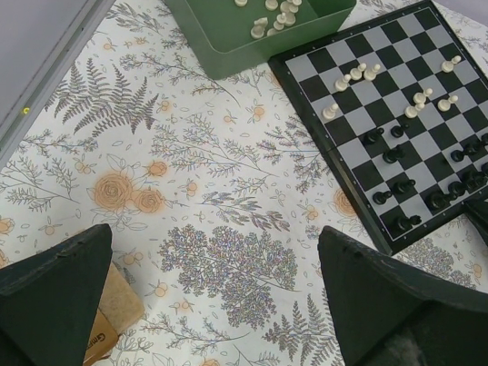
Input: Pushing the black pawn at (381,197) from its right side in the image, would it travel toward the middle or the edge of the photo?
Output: The middle
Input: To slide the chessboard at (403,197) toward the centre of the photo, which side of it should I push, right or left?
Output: Right
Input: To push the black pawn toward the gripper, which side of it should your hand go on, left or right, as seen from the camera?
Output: Right
